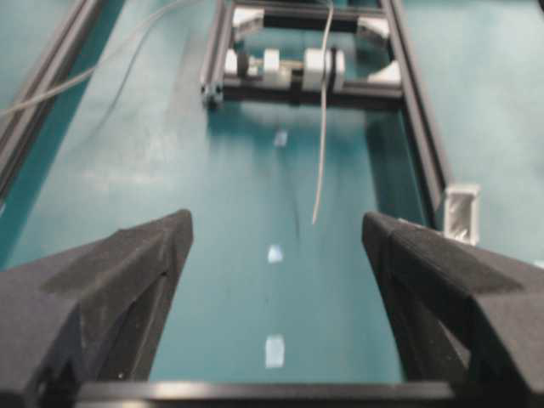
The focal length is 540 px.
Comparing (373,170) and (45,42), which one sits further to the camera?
(45,42)

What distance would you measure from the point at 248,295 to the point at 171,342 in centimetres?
5.5

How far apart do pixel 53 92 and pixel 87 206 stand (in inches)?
5.31

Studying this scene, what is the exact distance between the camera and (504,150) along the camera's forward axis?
1.468ft

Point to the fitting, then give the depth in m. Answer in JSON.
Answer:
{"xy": [462, 213], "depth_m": 0.332}

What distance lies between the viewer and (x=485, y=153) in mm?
444

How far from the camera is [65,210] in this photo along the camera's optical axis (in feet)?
1.255

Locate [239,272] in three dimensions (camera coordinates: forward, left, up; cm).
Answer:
(35.0, 1.5, -4.6)

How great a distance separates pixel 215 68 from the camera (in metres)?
0.456

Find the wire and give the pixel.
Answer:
(323,124)

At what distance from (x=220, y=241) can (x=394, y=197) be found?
0.136m

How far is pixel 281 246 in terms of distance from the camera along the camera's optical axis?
36.6 centimetres

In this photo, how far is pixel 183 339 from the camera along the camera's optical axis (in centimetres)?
31.5

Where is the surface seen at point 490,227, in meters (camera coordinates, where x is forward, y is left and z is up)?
(0.388, -0.164, -0.019)

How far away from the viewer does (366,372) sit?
0.306m

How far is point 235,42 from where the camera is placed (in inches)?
21.40

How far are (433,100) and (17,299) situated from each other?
45.9cm

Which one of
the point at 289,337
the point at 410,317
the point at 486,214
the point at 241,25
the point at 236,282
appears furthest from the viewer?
the point at 241,25

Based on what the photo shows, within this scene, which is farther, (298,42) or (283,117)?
(298,42)
